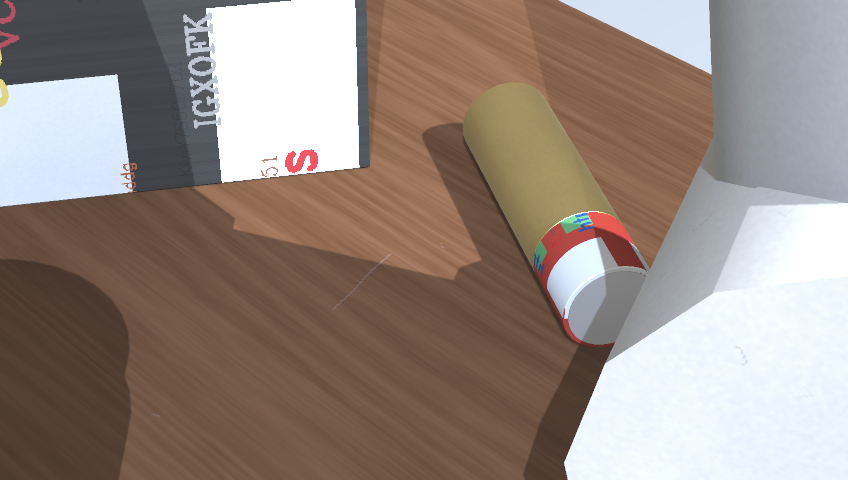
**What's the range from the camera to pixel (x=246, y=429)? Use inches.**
around 12.5 in

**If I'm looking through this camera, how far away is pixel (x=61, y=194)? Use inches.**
around 14.7 in

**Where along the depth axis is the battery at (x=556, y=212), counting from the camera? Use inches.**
around 13.4 in

